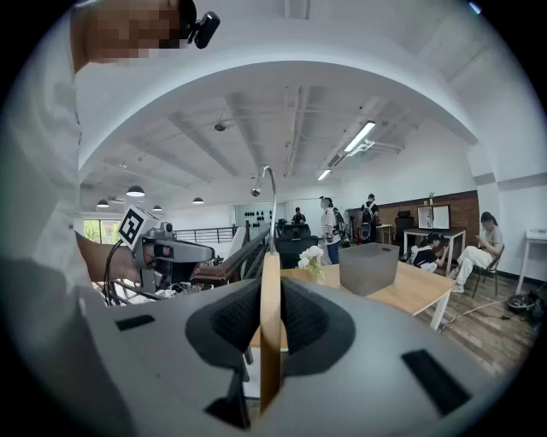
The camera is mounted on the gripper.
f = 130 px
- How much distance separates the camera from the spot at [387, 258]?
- 58.4 centimetres
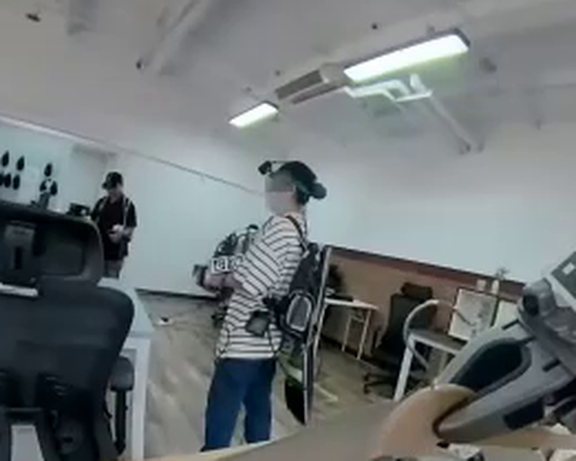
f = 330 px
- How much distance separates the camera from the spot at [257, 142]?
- 592.0 centimetres
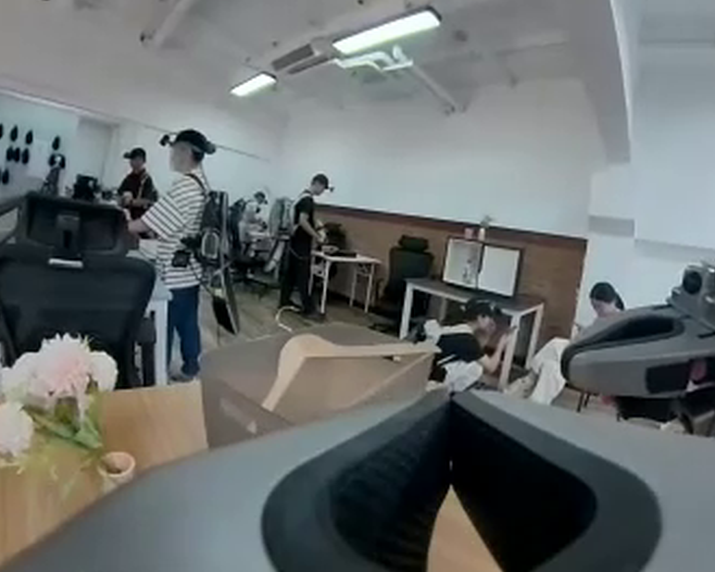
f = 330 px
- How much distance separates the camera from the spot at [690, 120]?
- 162.7 centimetres
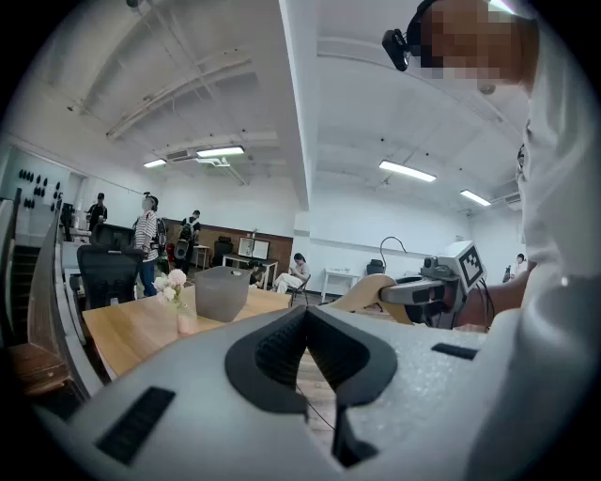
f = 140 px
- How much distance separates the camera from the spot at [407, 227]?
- 342.9 centimetres
